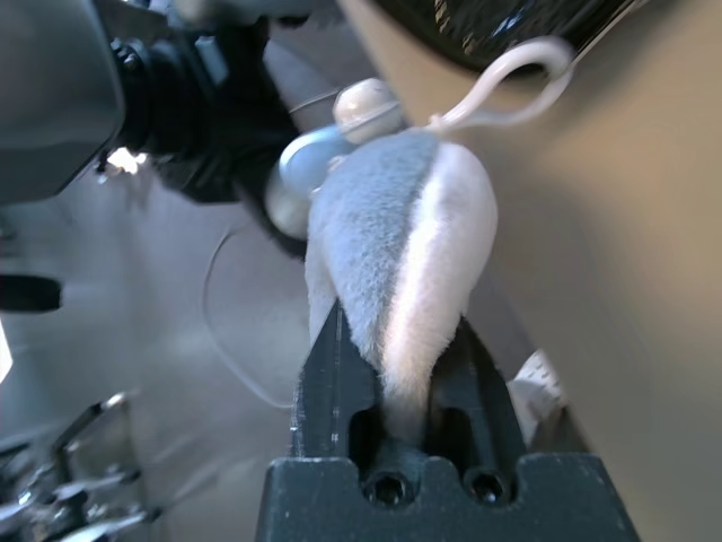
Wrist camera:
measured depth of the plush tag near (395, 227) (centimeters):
9.3
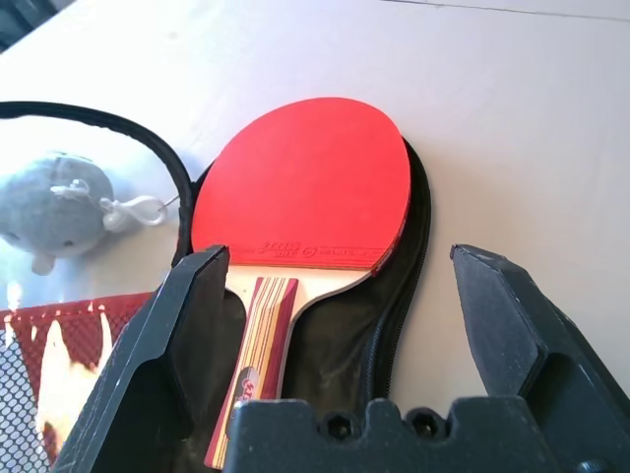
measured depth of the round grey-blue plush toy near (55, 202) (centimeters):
27.6
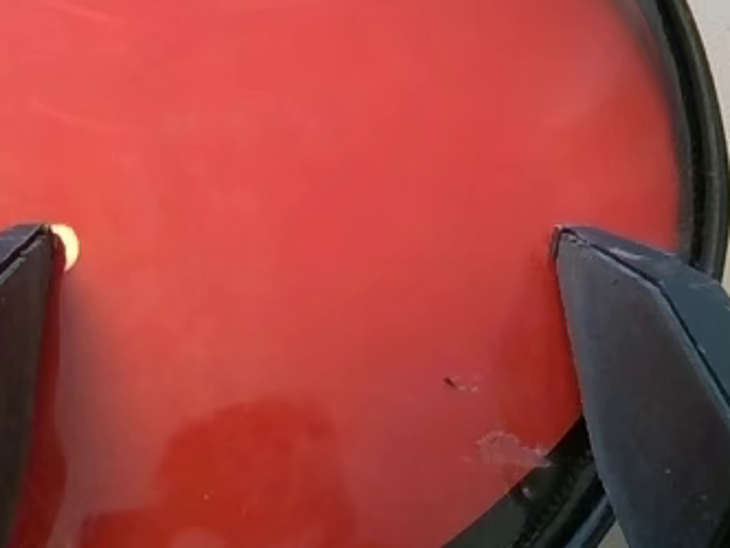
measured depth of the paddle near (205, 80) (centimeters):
13.3
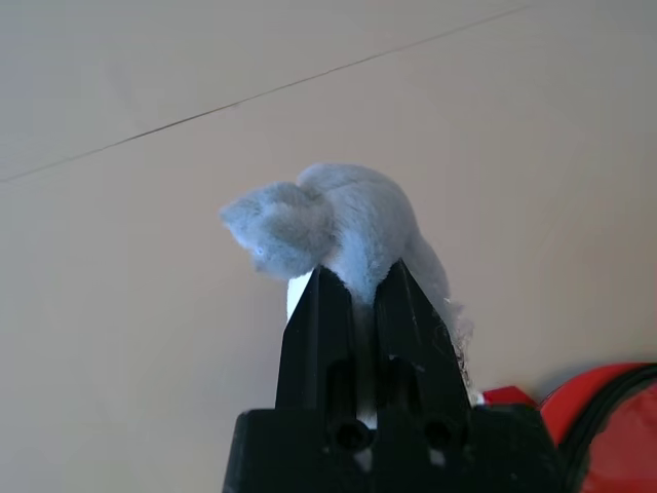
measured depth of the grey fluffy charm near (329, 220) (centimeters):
10.4
